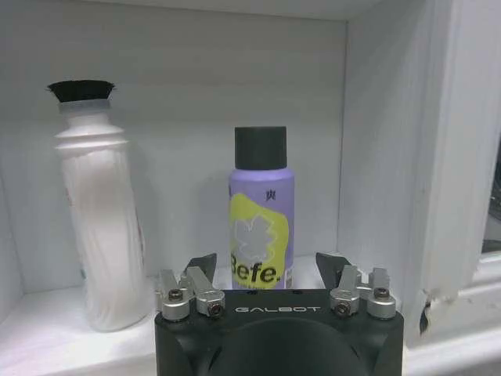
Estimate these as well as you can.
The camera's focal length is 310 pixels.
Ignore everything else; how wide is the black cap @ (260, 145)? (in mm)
33 millimeters.
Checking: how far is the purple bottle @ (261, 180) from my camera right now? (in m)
0.192 meters.
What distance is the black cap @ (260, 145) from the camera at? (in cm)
19.1 centimeters.
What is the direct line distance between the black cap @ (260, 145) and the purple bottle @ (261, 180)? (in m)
0.022 meters.
